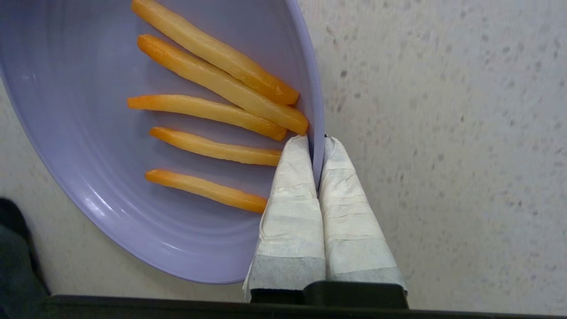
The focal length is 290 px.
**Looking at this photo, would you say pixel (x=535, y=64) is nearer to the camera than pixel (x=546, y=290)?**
Yes.

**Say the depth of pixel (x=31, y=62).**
0.170 metres.

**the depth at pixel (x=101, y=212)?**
0.196 metres.

